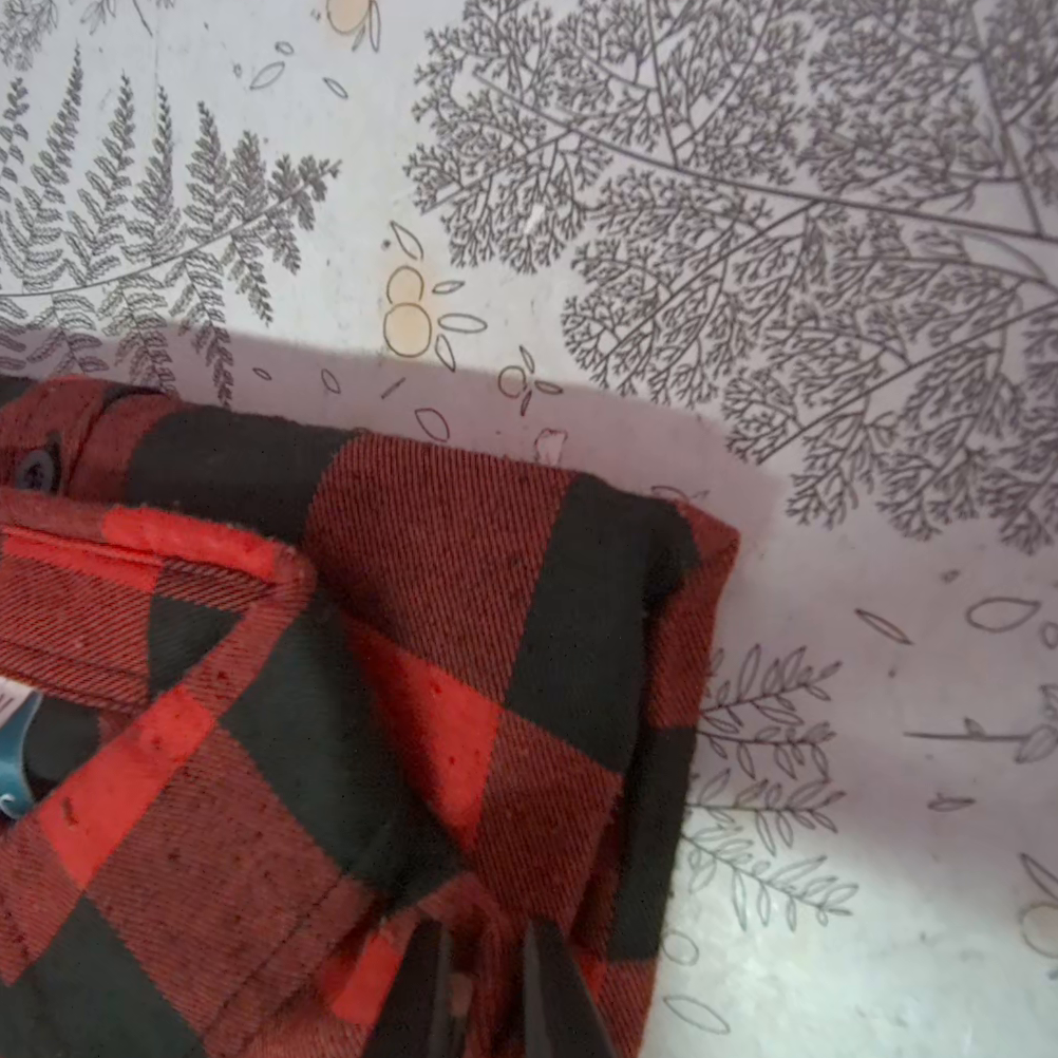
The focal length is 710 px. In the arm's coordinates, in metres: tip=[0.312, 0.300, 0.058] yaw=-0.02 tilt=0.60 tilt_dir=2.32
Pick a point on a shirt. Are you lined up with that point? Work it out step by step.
Shirt: pixel (163, 822)
Going straight down, the gripper lands at: (475, 966)
Error right in the image ≈ -0.051 m
Error up in the image ≈ 0.012 m
Image right, in the arm's axes = (cos(yaw), sin(yaw)) = (cos(-0.02), sin(-0.02)) = (1.000, -0.020)
Image up, in the arm's axes = (-sin(yaw), cos(yaw)) = (0.020, 1.000)
Move = error right × image right + error up × image up = -0.051 × (1.000, -0.020) + 0.012 × (0.020, 1.000) = (-0.051, 0.013) m
Goal = tip + move = (0.312, 0.300) + (-0.051, 0.013) = (0.261, 0.313) m
Length of the move = √((-0.051)² + 0.013²) = 0.053 m
Lined up (within 0.02 m)? 0.053 ≥ 0.02, so no
